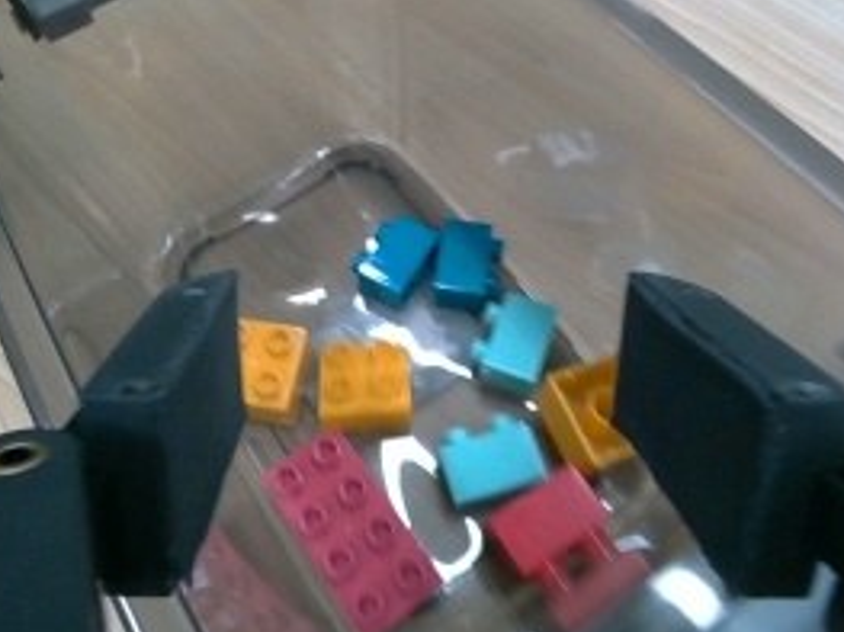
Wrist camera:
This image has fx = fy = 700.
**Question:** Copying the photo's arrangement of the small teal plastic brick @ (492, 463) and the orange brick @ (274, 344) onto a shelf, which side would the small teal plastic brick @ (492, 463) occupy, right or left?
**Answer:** Right.

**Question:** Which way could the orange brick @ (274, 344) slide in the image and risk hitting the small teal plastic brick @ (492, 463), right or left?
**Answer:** Right.

